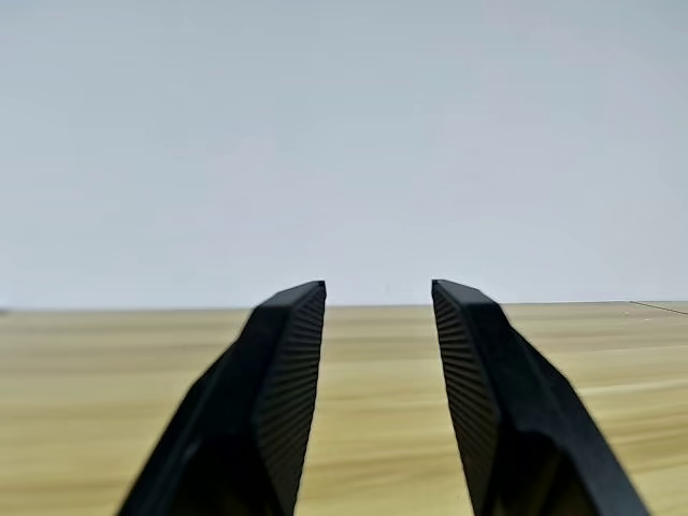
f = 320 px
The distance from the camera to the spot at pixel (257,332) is 6.6 centimetres.
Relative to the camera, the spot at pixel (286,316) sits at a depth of 7.0 centimetres.
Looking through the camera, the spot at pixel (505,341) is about 6.4 centimetres away.
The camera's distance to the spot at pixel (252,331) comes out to 6.7 centimetres.
